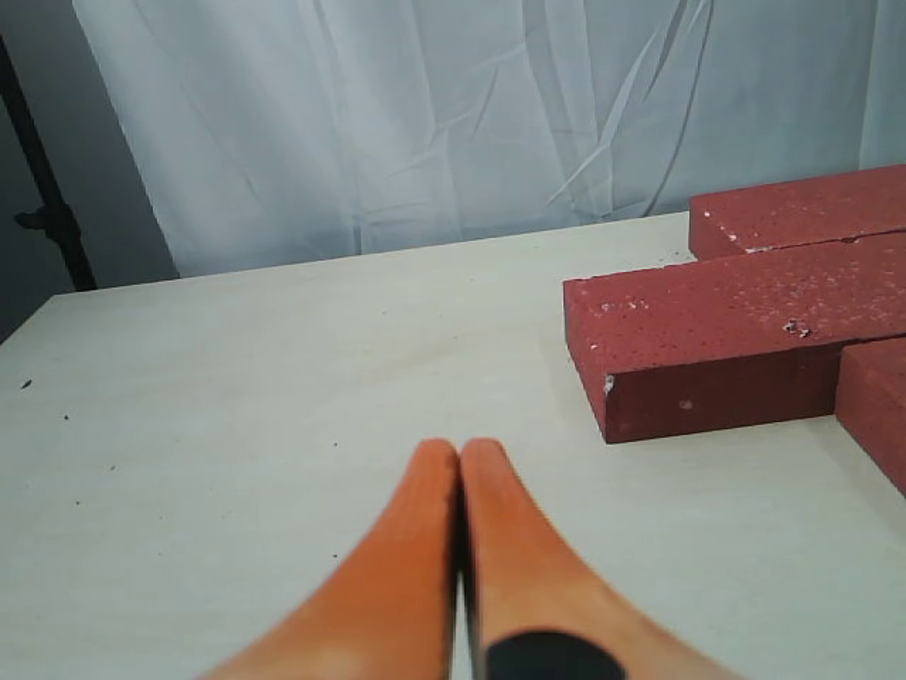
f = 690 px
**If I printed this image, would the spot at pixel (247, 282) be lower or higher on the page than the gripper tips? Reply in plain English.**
In the image, the spot at pixel (247, 282) appears higher than the gripper tips.

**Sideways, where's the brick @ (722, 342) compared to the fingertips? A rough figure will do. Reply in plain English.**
To line the gripper up with the brick @ (722, 342), it needs to move 0.15 m to the right.

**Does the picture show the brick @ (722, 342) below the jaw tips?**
No.

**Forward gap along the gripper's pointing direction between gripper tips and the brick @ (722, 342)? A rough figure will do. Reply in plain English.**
Along the tool axis, the brick @ (722, 342) sits beyond the tool tip by 0.27 m.

